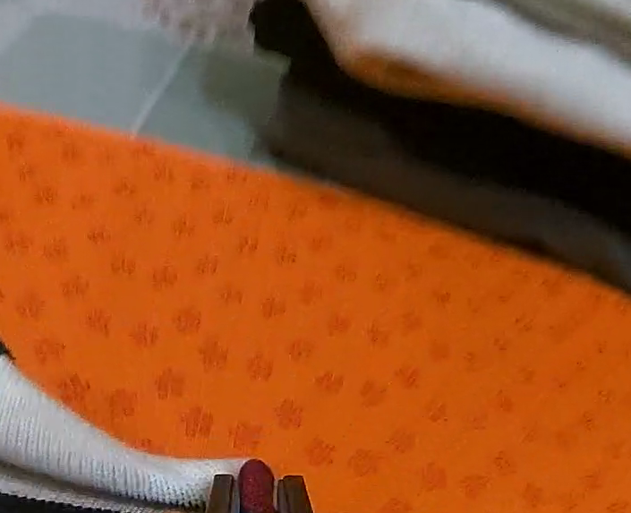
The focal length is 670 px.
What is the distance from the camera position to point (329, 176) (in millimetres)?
322

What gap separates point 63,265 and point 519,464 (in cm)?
19.9

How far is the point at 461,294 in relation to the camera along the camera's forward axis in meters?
0.302

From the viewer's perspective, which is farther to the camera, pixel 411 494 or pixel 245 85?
pixel 245 85

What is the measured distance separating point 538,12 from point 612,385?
0.571ft

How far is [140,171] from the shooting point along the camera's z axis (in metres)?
0.295

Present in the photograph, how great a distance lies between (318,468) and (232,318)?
0.224ft

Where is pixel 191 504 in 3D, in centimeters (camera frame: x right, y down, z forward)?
(-3.2, 6.4, 16.2)

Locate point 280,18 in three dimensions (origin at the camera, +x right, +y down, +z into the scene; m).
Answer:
(-0.014, -0.108, 0.287)

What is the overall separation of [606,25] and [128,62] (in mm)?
248

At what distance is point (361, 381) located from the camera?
0.255m

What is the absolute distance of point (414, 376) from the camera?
265 mm

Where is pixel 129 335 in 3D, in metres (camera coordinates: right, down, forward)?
(-0.069, 0.029, 0.239)

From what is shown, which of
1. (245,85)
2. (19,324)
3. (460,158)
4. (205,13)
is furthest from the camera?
(205,13)

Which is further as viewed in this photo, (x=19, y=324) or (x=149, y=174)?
(x=149, y=174)

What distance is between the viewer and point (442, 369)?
0.888 ft

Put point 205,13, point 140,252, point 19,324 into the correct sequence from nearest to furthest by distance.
point 19,324, point 140,252, point 205,13

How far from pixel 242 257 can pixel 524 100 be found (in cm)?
13.3

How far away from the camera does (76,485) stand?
0.156 m

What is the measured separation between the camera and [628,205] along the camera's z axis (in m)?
0.305

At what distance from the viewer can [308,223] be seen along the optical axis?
0.304m

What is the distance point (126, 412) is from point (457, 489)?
12.5 cm

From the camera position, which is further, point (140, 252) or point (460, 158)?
point (460, 158)
